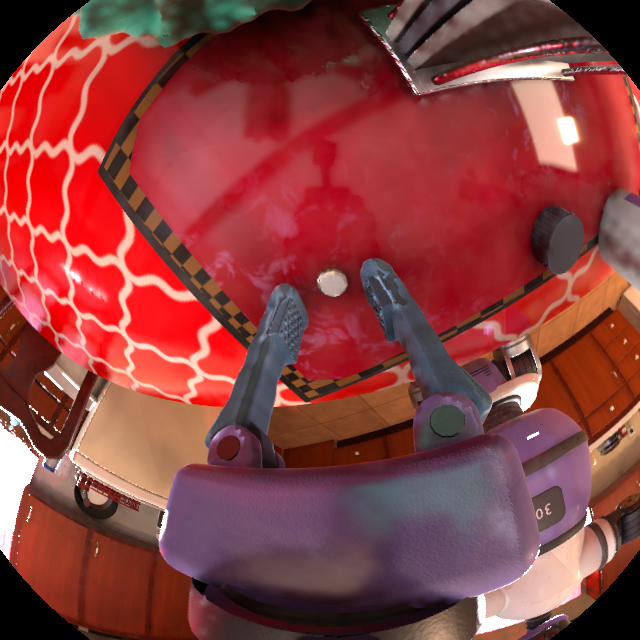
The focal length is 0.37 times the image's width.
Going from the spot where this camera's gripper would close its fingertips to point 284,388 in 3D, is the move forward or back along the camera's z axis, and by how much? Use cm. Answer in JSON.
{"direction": "forward", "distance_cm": 8.9}

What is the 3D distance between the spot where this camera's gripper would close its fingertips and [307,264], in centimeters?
2.4

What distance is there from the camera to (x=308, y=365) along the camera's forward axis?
197mm

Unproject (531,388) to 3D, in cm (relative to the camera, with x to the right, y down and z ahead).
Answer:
(62.7, 20.3, 48.4)

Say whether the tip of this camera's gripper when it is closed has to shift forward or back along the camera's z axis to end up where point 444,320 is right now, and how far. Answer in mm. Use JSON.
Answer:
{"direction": "forward", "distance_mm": 29}

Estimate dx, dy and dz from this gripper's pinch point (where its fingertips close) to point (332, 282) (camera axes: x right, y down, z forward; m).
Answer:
(0.000, -0.008, 0.005)

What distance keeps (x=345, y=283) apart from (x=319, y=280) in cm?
1.6

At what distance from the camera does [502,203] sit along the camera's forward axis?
0.105 m

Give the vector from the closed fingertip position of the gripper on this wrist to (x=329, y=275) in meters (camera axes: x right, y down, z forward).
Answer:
(-0.002, -0.011, 0.002)

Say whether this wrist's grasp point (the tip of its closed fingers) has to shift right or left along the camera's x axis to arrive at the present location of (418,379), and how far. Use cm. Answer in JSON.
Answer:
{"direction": "right", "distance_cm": 2.7}

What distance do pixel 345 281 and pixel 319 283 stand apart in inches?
0.62

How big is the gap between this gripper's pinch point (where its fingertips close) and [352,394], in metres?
0.132

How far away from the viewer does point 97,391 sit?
597 millimetres

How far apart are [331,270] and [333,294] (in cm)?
1.5

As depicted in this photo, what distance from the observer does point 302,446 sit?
2140mm

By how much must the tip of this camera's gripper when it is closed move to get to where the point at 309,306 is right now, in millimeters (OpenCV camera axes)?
(-14, 6, 24)

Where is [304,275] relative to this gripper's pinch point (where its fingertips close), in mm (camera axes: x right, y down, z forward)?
(-17, -13, 10)

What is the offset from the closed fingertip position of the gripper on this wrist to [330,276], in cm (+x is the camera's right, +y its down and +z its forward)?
(-0.1, -1.1, 0.3)

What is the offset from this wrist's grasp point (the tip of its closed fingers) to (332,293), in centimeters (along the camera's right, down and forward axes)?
(0.0, -0.1, 1.0)

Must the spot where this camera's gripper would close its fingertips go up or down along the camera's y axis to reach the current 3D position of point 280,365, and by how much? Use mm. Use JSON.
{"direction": "down", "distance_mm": 36}
